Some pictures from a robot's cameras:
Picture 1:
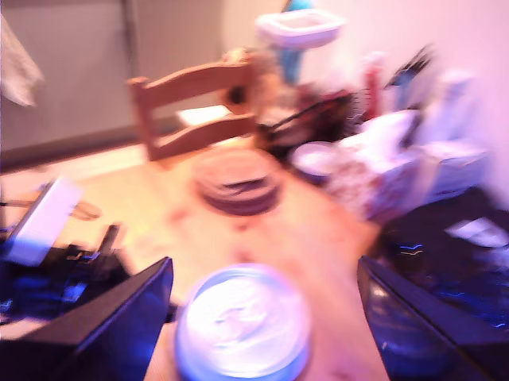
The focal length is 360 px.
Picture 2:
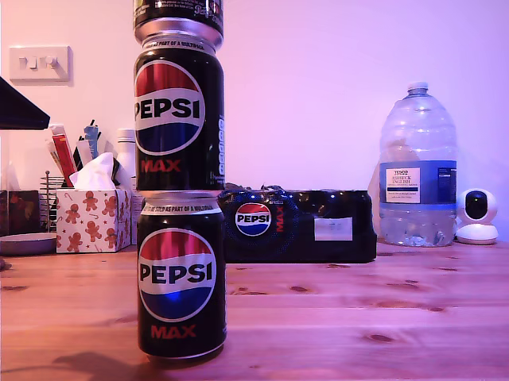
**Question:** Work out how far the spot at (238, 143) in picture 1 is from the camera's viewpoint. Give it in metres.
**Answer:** approx. 0.91 meters

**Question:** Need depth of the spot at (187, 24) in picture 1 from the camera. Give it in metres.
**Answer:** approx. 1.84 meters

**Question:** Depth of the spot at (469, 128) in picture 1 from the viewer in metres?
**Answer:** approx. 0.66 meters

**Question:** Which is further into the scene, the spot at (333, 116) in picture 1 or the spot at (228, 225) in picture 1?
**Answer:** the spot at (333, 116) in picture 1

